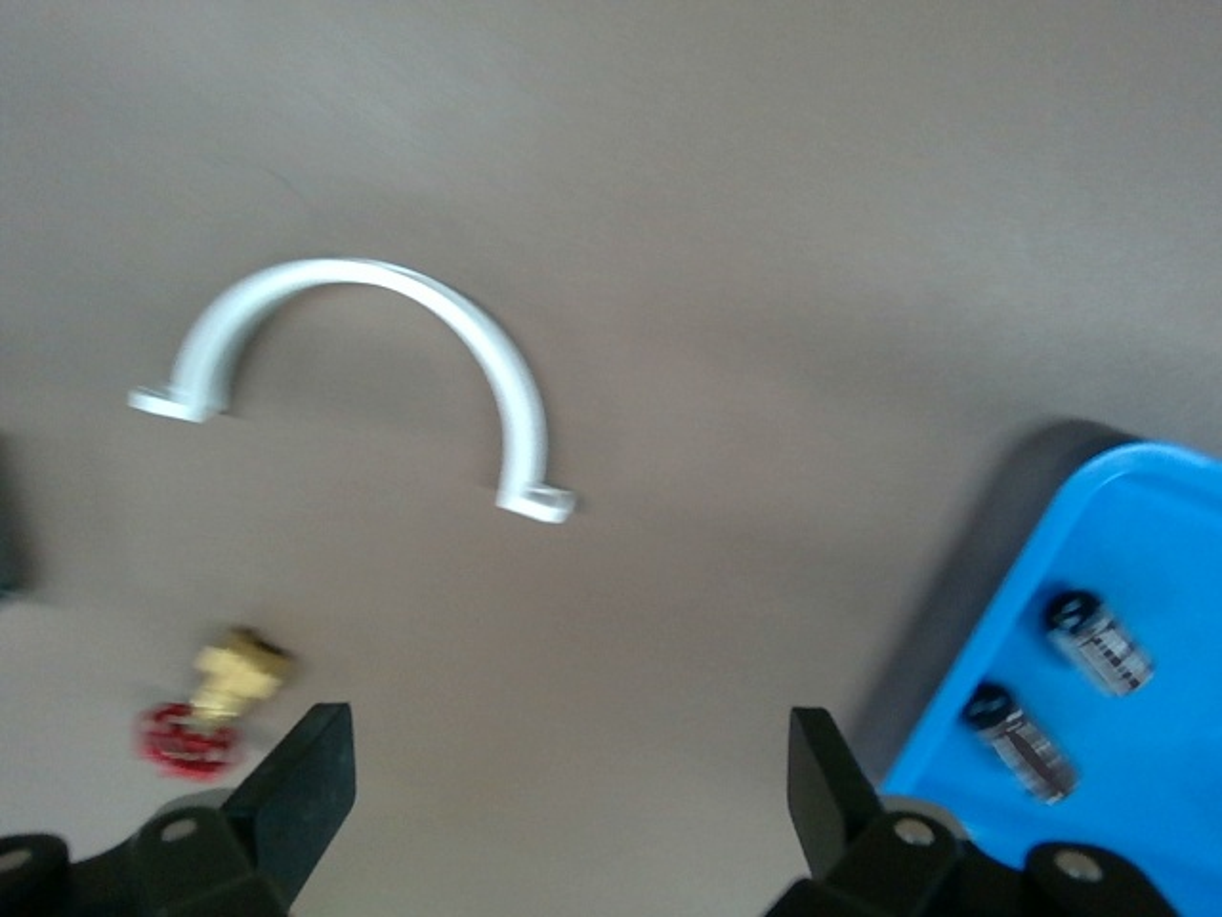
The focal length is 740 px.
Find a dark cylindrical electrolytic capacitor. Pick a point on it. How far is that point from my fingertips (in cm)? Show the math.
Where the fingertips would meet: pixel (570, 746), depth ≈ 16.4 cm
Dark cylindrical electrolytic capacitor: pixel (1083, 629), depth ≈ 34.4 cm
Forward = object depth - fingertip depth = 34.4 - 16.4 = 18.0 cm
Right of the fingertips ≈ 22.9 cm
Down from the fingertips ≈ 1.4 cm
Straight-line distance = √(forward² + right² + down²) = √(18.0² + 22.9² + 1.4²) = 29.2 cm
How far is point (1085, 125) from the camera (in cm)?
30.1
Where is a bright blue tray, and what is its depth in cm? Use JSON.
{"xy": [1131, 530], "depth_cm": 35.6}
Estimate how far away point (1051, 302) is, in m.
0.33
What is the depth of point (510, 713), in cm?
40.7
